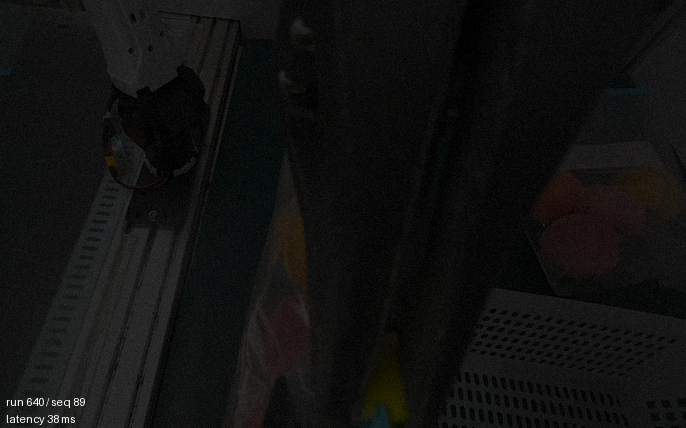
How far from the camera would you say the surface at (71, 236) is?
413 mm
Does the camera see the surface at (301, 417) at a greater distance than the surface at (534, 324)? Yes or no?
No
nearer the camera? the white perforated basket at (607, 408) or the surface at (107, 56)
The surface at (107, 56)
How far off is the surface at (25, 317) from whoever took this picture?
363 mm
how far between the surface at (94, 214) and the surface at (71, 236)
36 mm
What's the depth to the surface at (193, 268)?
433 mm
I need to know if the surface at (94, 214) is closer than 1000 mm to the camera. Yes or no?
Yes
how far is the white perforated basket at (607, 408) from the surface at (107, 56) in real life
612 mm
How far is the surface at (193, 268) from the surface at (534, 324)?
362 mm
